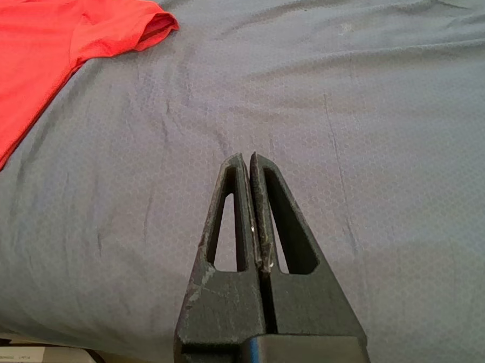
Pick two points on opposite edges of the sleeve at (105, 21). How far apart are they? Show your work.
True span ~ 12.7 cm
Edge pixels: (73, 29), (162, 9)
Span in the image = sqrt((162 - 73)**2 + (29 - 9)**2) = 91 px
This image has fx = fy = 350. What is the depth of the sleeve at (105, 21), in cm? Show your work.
Distance = focal length * true span / span in the image = 350 * 12.7 / 91 = 48.8 cm
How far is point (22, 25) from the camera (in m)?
0.489
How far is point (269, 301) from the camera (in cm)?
8.0
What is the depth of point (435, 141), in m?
0.357
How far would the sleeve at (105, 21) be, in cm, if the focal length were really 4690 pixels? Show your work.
Distance = focal length * true span / span in the image = 4690 * 12.7 / 91 = 654.5 cm
